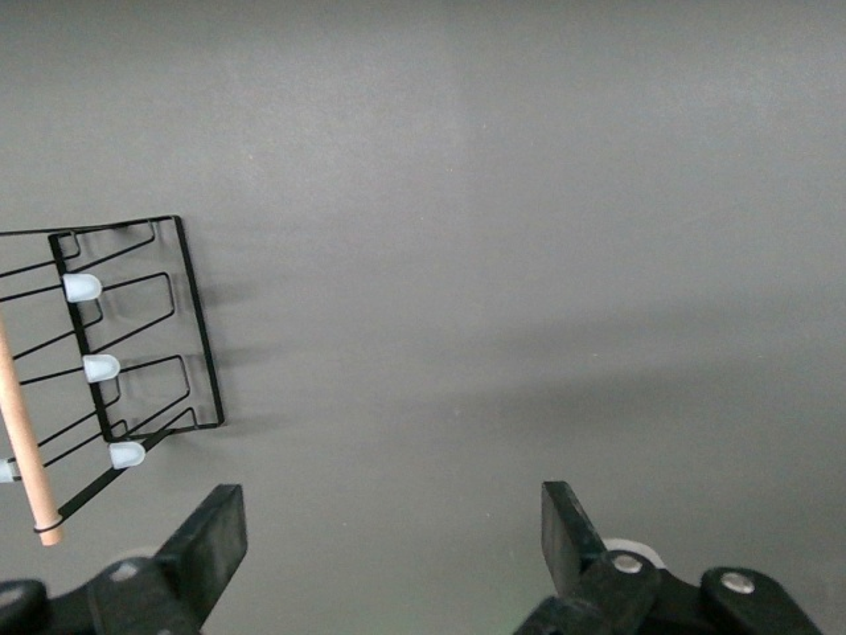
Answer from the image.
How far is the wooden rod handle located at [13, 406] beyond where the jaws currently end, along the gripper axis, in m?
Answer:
0.206
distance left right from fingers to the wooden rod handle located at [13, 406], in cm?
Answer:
left 29.3
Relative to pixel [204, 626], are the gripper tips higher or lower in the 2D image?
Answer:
higher
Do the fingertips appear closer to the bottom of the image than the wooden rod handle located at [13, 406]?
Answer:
yes
